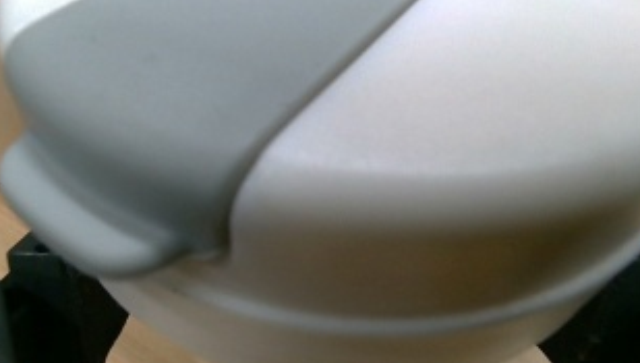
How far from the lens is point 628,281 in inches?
2.96

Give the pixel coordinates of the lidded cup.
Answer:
(419,137)

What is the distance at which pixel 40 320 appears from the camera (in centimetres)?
7.2

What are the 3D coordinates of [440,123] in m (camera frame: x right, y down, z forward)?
(0.012, -0.006, 0.046)

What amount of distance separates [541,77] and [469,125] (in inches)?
0.42

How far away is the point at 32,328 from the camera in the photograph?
7.1 cm

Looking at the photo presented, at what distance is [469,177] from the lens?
4.4 centimetres

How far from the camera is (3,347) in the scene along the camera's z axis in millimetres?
54

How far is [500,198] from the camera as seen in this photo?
44mm

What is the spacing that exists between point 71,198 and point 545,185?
5.1cm

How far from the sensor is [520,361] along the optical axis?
173 millimetres

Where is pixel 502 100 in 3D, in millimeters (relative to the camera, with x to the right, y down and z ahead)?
(19, -8, 48)

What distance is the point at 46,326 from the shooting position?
0.072 meters

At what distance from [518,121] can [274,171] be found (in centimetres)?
2.5
